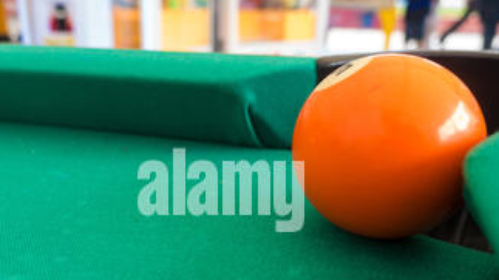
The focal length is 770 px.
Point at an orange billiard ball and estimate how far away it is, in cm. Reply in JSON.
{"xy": [386, 144], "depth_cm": 22.1}
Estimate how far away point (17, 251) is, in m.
0.232
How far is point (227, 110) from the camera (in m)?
0.314
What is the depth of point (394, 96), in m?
0.223
